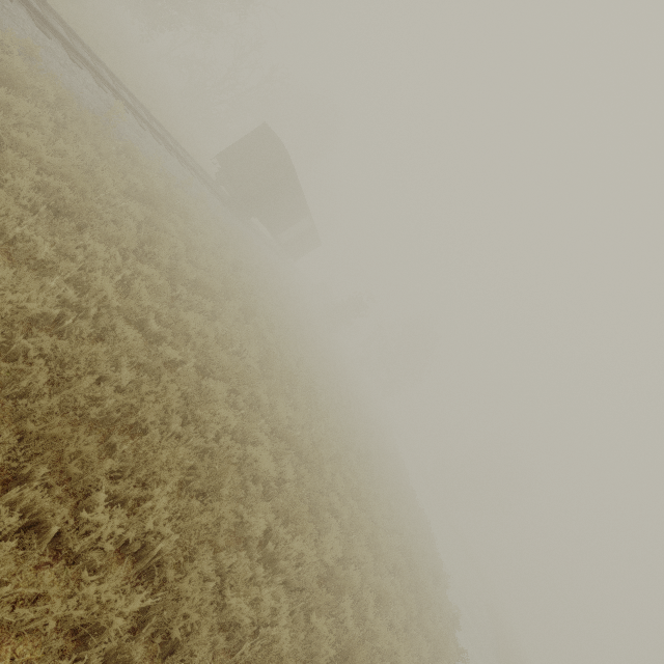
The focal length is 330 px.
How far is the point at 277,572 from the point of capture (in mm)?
5688

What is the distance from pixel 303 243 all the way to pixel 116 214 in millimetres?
27313

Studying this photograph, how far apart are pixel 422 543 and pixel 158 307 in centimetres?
2003

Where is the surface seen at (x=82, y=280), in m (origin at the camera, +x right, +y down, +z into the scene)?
(-3.97, -0.82, 5.28)

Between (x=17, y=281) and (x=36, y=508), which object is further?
(x=17, y=281)

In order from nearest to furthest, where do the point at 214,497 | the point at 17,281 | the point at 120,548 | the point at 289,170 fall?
the point at 120,548
the point at 17,281
the point at 214,497
the point at 289,170

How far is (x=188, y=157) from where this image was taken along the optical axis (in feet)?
58.8

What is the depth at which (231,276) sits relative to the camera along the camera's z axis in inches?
492

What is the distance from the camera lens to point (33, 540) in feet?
9.64

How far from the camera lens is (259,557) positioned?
18.7ft

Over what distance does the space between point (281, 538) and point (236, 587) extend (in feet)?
6.34

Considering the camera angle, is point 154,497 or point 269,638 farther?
point 269,638

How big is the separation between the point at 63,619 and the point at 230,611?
196 centimetres

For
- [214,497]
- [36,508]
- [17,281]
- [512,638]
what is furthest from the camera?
[512,638]

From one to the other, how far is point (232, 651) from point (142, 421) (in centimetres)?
316

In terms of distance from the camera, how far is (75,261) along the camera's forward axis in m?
5.41

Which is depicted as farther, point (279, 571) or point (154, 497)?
point (279, 571)

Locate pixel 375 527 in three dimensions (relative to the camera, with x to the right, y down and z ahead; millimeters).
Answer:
(1421, 6457, 10961)

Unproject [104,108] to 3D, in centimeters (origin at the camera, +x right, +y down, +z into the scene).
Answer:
(-699, -686, 1019)

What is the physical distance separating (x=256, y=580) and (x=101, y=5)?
1316 inches

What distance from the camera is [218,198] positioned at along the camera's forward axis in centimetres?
1953
